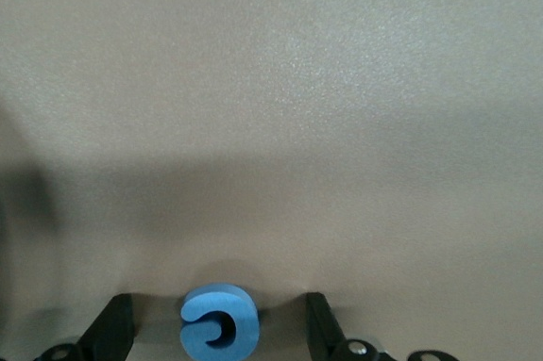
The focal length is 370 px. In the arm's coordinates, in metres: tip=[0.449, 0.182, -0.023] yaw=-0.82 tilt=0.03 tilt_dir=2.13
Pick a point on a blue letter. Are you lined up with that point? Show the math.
Blue letter: at (219, 324)
Going straight down, the gripper lands at: (218, 305)
Error right in the picture ≈ 0.002 m
Error up in the picture ≈ 0.002 m
Picture right, in the arm's axes = (cos(yaw), sin(yaw)) = (cos(-0.82), sin(-0.82)) = (0.682, -0.731)
Picture up, in the arm's axes = (-sin(yaw), cos(yaw)) = (0.731, 0.682)
Move = error right · picture right + error up · picture up = 0.002 · (0.682, -0.731) + 0.002 · (0.731, 0.682) = (0.003, 0.000) m
Target = tip + move = (0.449, 0.182) + (0.003, 0.000) = (0.452, 0.182) m
Length of the move = √(0.003² + 0.000²) = 0.003 m
Lined up (within 0.02 m)? 0.003 < 0.02, so yes
